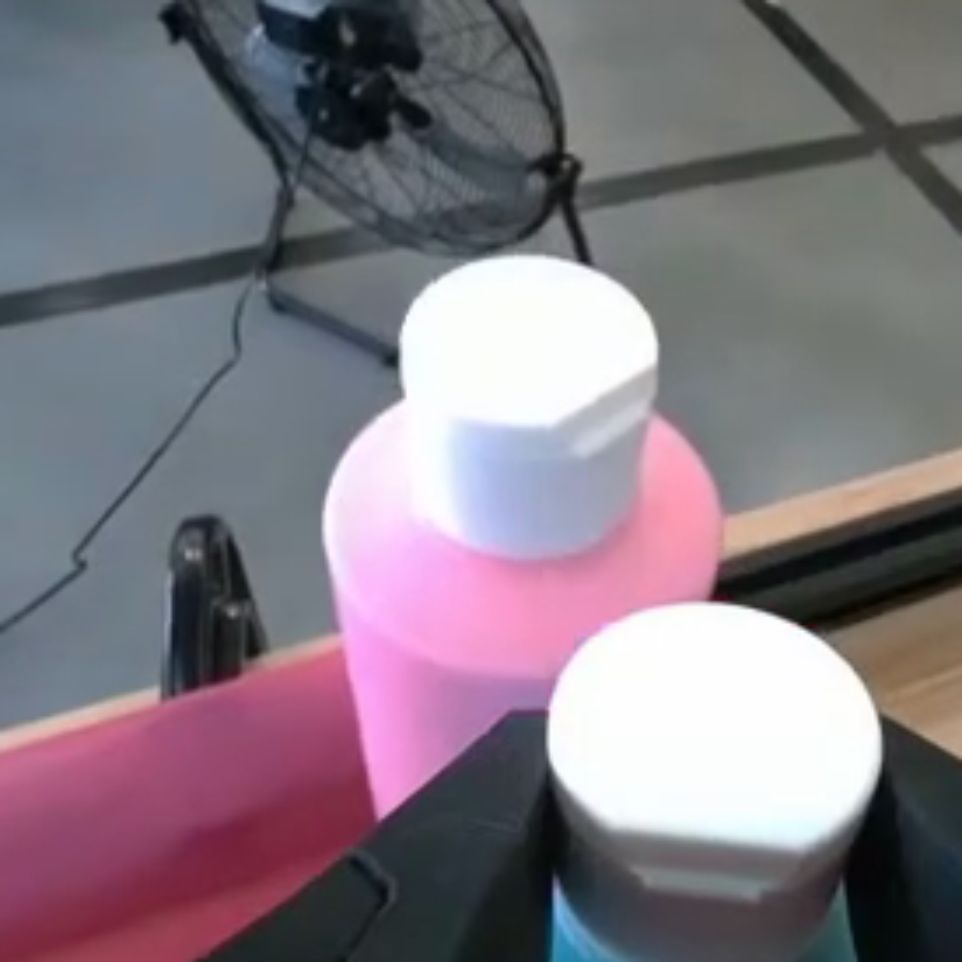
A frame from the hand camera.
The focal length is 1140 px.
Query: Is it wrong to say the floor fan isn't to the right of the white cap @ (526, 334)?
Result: no
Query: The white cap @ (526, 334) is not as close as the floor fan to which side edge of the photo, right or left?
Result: left
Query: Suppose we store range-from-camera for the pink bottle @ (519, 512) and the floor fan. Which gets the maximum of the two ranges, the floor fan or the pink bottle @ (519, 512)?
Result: the floor fan
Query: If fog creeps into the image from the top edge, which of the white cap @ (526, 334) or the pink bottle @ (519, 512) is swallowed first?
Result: the white cap
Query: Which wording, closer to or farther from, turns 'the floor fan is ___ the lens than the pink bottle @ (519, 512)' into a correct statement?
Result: farther from
